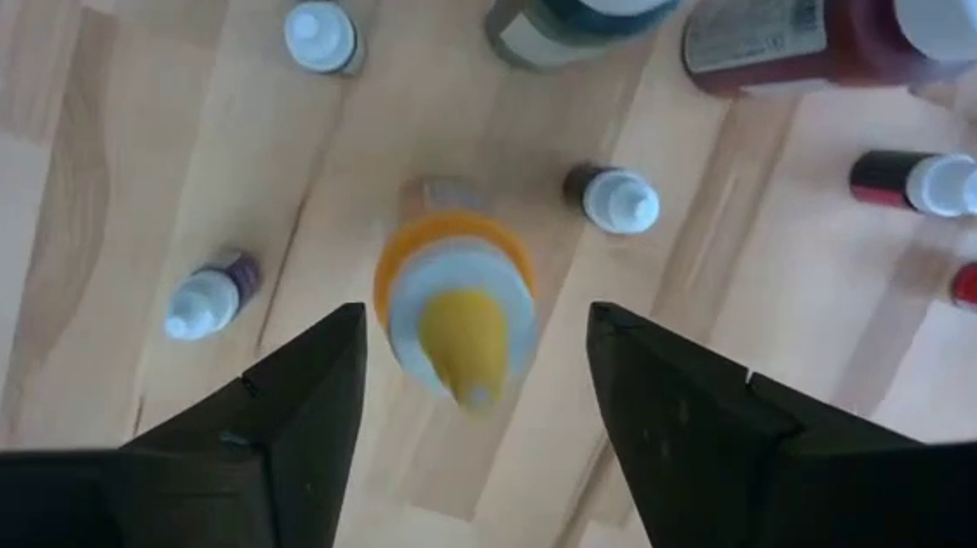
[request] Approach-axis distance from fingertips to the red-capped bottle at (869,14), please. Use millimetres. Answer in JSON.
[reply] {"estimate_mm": 22}
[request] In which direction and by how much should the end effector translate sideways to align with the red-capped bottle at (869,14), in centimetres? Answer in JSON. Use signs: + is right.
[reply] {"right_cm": 7.4}
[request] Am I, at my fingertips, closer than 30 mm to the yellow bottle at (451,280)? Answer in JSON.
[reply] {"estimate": true}
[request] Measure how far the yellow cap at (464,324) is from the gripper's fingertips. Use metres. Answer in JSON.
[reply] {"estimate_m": 0.018}
